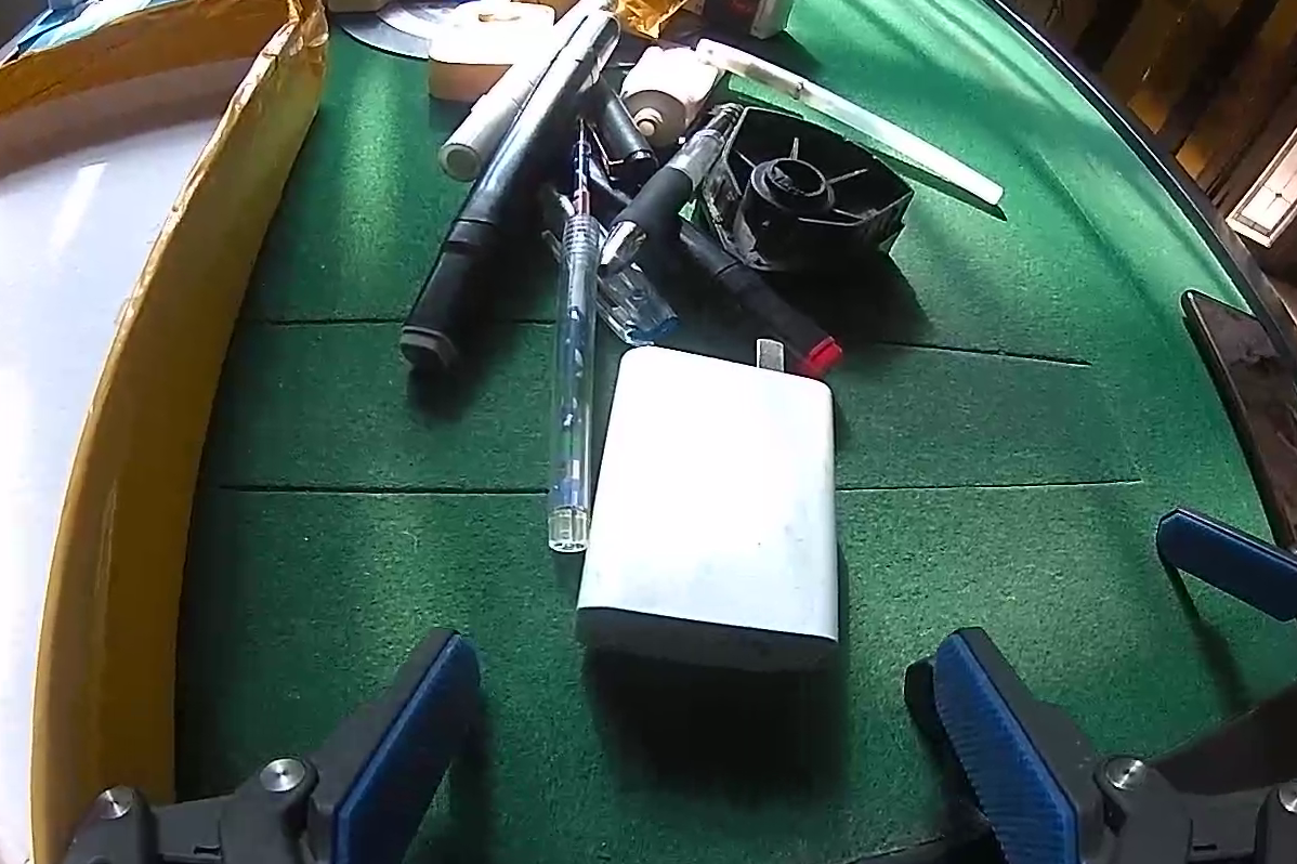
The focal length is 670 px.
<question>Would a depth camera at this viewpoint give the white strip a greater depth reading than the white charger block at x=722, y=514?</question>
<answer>Yes</answer>
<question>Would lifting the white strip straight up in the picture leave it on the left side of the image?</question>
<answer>No</answer>
